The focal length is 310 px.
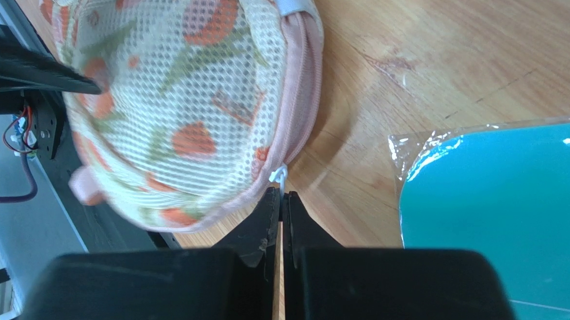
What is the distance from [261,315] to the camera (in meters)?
0.06

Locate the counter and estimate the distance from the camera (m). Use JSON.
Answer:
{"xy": [429, 52], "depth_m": 0.125}

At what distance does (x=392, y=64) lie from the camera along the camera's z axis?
0.440ft

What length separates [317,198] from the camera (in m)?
0.17

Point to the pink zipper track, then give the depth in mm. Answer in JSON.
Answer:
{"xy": [299, 96], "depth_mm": 132}

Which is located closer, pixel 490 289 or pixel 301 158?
pixel 490 289

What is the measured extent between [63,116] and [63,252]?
0.19 m

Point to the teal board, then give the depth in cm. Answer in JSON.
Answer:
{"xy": [502, 220], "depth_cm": 11.9}

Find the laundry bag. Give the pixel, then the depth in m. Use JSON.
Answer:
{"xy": [189, 96], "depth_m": 0.143}

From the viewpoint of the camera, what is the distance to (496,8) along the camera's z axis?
0.11m

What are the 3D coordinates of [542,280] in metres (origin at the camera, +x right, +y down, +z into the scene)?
(0.094, 0.044, 0.114)

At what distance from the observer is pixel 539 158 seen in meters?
0.11

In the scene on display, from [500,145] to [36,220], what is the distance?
58.0cm

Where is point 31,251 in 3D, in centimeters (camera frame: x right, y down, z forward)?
(-41.8, 15.0, 50.8)

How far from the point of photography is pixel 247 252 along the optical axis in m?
0.08

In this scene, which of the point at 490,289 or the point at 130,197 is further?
the point at 130,197

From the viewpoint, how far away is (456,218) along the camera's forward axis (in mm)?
128

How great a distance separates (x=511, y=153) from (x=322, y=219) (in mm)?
90

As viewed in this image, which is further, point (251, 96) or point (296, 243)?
point (251, 96)

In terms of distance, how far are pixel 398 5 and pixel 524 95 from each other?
0.06 metres

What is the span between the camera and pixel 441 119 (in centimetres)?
12.6
